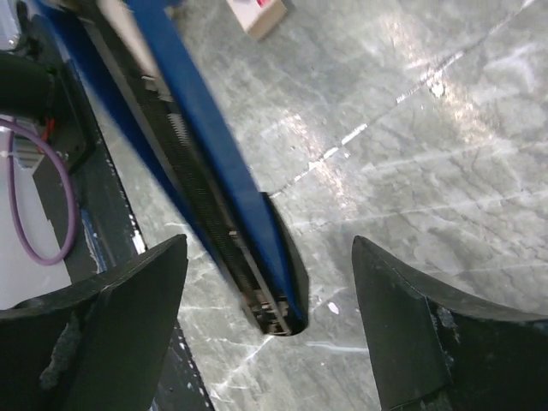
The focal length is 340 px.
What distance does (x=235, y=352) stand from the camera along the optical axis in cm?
25.2

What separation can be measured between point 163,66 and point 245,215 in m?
0.052

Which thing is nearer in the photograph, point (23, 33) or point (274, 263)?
point (274, 263)

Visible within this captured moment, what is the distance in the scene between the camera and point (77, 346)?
72 mm

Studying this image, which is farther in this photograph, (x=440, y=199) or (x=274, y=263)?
(x=440, y=199)

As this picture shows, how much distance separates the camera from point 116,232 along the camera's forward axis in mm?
321

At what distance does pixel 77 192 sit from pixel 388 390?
36.1cm

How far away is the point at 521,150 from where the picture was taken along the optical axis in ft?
0.543

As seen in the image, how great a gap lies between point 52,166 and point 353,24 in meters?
0.352

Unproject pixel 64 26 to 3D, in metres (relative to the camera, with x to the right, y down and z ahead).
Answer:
(-0.053, -0.043, 0.081)

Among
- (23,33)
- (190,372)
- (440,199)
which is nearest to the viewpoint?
(440,199)

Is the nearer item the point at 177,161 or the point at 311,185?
the point at 177,161

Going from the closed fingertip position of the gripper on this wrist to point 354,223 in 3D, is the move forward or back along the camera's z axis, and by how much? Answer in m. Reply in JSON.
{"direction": "forward", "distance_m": 0.058}

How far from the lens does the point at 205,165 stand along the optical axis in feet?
0.341

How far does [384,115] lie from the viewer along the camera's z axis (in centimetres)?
19.9

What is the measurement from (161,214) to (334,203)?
160mm

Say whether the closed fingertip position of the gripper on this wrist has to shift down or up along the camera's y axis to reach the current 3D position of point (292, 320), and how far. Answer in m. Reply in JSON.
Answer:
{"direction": "down", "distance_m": 0.028}

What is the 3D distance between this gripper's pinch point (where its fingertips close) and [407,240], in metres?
0.089

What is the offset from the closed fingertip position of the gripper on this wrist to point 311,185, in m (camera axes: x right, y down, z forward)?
(0.026, -0.030, 0.073)

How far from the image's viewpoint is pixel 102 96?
9.1 cm

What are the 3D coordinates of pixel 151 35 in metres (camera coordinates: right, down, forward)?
(-0.035, -0.046, 0.091)

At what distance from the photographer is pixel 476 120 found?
0.575 ft

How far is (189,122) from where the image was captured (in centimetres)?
10.0

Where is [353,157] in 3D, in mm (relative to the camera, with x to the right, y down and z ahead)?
(45, -29, 209)

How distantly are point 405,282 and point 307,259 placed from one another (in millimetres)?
133

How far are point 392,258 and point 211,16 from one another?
24.5cm

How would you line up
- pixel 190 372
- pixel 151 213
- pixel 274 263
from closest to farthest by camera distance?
pixel 274 263, pixel 190 372, pixel 151 213
